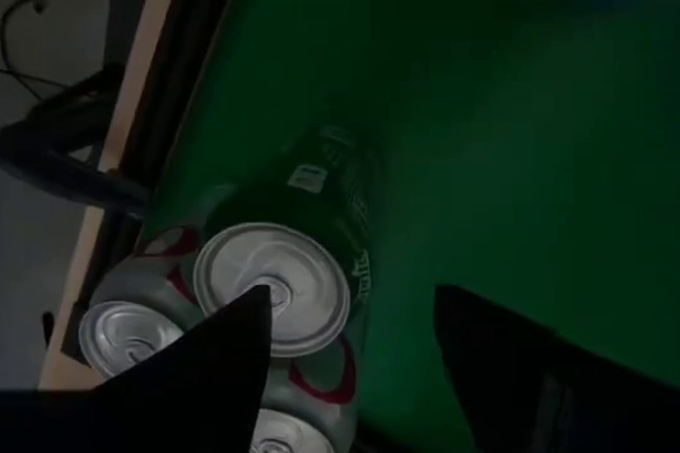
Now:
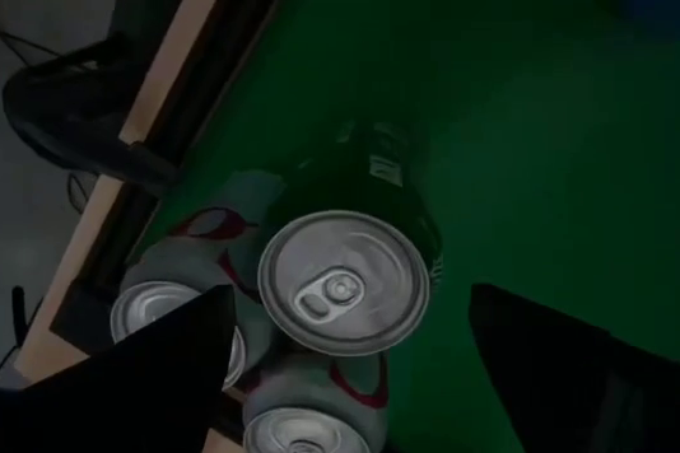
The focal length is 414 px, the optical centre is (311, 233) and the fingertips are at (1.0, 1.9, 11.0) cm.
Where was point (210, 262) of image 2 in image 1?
[161, 279]
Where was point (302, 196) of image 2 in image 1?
[229, 211]
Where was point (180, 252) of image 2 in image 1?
[134, 272]
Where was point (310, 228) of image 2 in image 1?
[233, 240]
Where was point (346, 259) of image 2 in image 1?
[270, 267]
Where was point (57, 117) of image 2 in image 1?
[38, 156]
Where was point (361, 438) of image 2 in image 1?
[322, 435]
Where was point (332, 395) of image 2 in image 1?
[292, 394]
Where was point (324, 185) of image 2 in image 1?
[246, 198]
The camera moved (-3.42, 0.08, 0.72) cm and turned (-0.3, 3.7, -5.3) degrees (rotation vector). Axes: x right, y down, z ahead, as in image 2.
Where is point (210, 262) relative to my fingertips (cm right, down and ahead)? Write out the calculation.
Match in image 1: (161, 279)
Lens distortion: small
Corrected for the turn = (161, 279) rotated by (0.3, -3.7, 5.3) degrees = (126, 262)
Disparity in x = 126 - 210 = -84 px
Pixels from centre = 126 - 311 = -185 px
Depth = (focal length × move right - pixels from centre × move ahead) / disparity = (414 × (-3.42) - (-185) × 0.72) / (-84) = (-1415.88 - (-133.2)) / (-84) = -1282.68 / (-84) = 15.3 cm
Right of the camera = (x - centre x) × depth / focal length = (210 - 311) × 15.3 / 414 = -3.7 cm
Down from the camera = (y - centre y) × depth / focal length = (262 - 233) × 15.3 / 414 = 1.1 cm
From the fingertips = (right, down, depth) - fingertips = (-3.7, 1.1, 15.3) - (1.0, 1.9, 11.0) = (-4.7, -0.8, 4.3) cm
Between the fingers? no
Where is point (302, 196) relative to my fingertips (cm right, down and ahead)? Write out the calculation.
Match in image 1: (229, 211)
Lens distortion: small
Corrected for the turn = (229, 211) rotated by (0.3, -3.7, 5.3) degrees = (203, 200)
Disparity in x = 203 - 302 = -99 px
Pixels from centre = 203 - 311 = -108 px
Depth = (focal length × move right - pixels from centre × move ahead) / disparity = (414 × (-3.42) - (-108) × 0.72) / (-99) = (-1415.88 - (-77.76)) / (-99) = -1338.12 / (-99) = 13.5 cm
Right of the camera = (x - centre x) × depth / focal length = (302 - 311) × 13.5 / 414 = -0.3 cm
Down from the camera = (y - centre y) × depth / focal length = (196 - 233) × 13.5 / 414 = -1.2 cm
From the fingertips = (right, down, depth) - fingertips = (-0.3, -1.2, 13.5) - (1.0, 1.9, 11.0) = (-1.3, -3.1, 2.5) cm
Between the fingers? no
